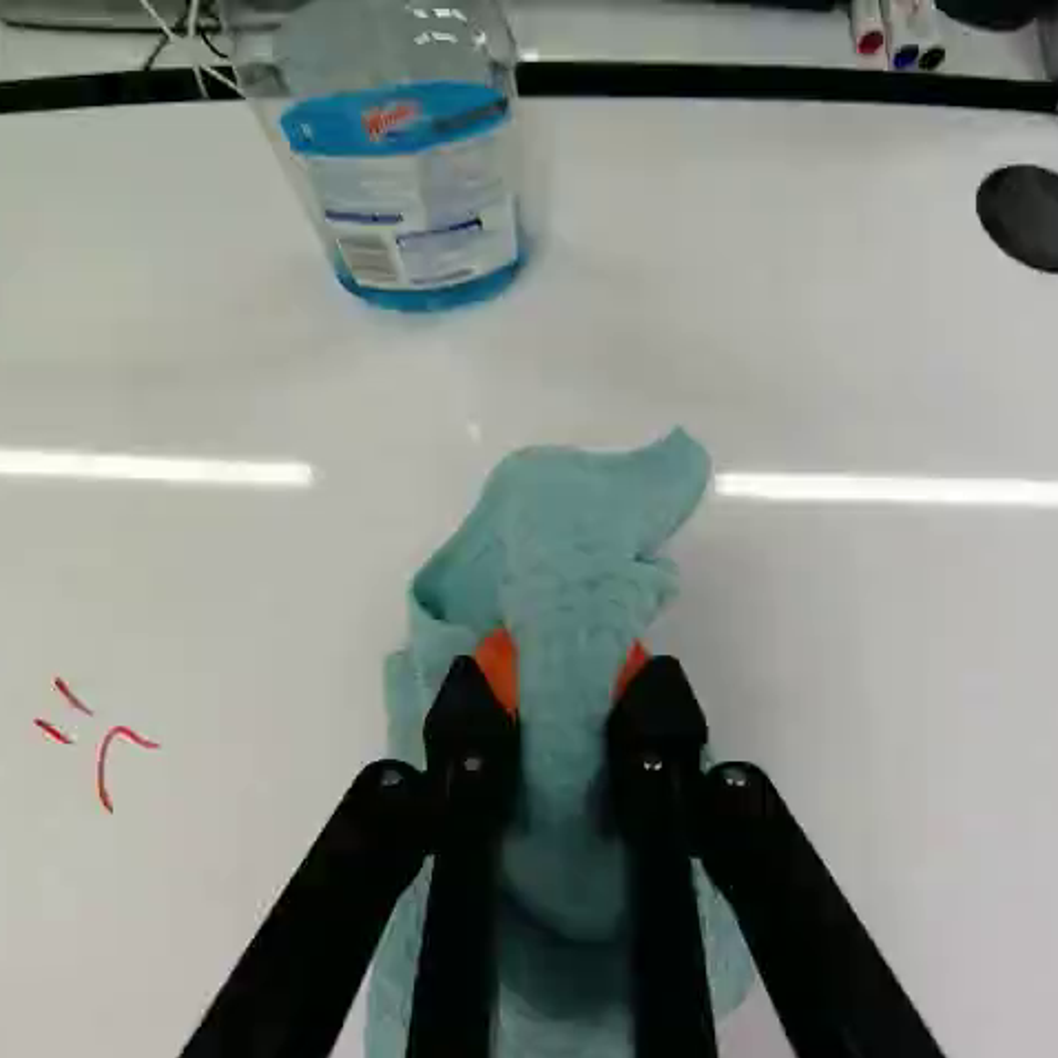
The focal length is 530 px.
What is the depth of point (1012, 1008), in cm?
22.1
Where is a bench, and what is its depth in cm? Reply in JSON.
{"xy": [890, 731], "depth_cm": 25.3}
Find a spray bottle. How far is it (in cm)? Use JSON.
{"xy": [410, 189], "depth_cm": 23.5}
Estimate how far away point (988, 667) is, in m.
0.261
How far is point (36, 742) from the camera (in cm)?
24.6
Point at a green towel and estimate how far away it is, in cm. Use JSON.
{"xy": [569, 534], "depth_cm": 13.8}
